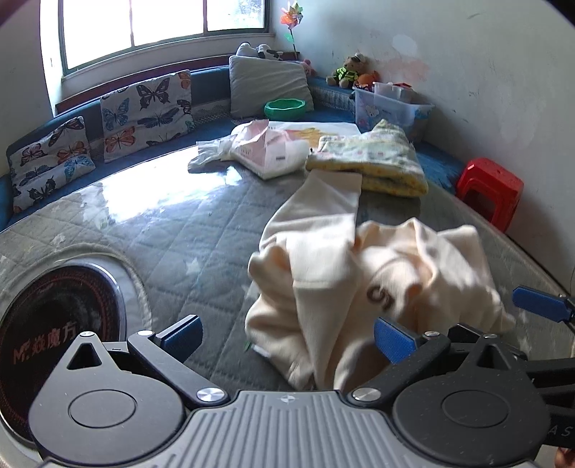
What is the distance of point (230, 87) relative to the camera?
153.9cm

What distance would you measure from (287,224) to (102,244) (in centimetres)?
24.3

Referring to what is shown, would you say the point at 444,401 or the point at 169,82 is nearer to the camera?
the point at 444,401

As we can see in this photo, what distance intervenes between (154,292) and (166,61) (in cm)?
243.2

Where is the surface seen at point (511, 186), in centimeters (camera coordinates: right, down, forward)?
(95.5, -28.5, 83.1)

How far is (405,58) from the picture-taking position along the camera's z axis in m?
1.20

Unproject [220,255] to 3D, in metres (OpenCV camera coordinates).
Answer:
(-0.073, 0.003, 0.278)

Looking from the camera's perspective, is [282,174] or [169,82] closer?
[282,174]

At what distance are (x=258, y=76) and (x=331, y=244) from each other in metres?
1.81

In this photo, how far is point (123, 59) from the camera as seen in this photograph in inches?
58.38

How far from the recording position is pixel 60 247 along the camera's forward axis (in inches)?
11.14

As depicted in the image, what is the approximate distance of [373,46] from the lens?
1.34 m

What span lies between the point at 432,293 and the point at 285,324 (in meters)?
0.11

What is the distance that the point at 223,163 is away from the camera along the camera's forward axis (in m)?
0.43

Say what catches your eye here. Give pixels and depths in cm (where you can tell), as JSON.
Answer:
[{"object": "crumpled cream garment", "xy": [359, 274], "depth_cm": 16.7}, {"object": "round black cooktop", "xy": [54, 331]}, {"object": "folded yellow blanket", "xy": [374, 162], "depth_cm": 35.2}, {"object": "grey quilted round table", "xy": [180, 230], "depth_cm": 30.7}, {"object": "pink-white bag", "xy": [266, 148], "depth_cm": 35.4}]

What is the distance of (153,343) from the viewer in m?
0.09

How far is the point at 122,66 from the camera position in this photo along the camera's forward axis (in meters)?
1.51

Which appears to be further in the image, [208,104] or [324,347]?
[208,104]
